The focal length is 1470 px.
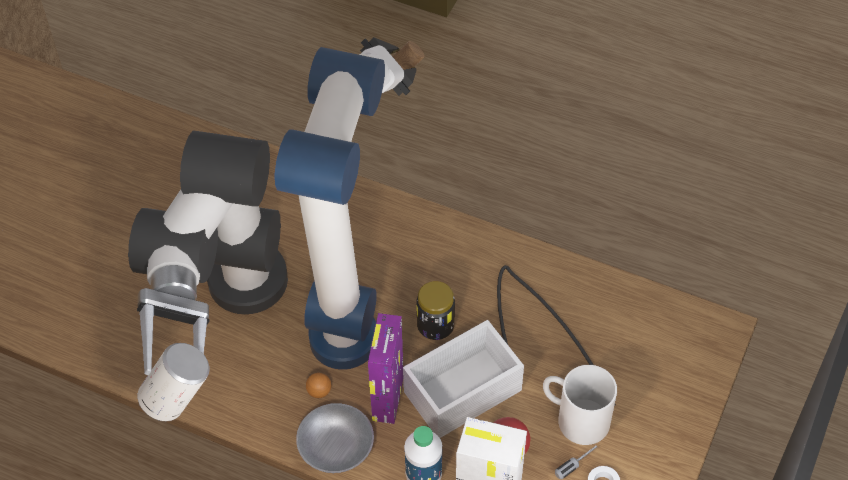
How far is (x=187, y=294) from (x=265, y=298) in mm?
260

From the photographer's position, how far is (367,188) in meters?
2.725

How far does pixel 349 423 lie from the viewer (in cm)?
243.3

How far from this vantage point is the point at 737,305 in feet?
11.391

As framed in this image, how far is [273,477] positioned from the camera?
3.225 m

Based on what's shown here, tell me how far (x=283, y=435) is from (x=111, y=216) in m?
0.565

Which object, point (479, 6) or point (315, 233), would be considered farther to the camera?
point (479, 6)

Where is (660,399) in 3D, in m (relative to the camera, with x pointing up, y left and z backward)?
(-0.268, -0.398, -2.465)

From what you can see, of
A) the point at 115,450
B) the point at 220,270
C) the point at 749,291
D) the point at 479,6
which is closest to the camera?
the point at 220,270

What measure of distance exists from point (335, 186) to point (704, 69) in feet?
6.845

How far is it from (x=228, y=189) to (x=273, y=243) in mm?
226

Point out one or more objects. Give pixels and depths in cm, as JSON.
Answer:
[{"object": "bin", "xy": [463, 378], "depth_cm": 248.8}]

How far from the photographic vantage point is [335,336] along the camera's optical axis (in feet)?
8.070

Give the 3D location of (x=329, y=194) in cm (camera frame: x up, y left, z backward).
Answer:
(6.4, 13.2, -205.3)

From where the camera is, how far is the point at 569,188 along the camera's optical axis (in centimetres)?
367.5

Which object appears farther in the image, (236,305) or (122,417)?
(122,417)

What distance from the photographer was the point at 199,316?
2.303 metres

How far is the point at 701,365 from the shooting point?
250.2 cm
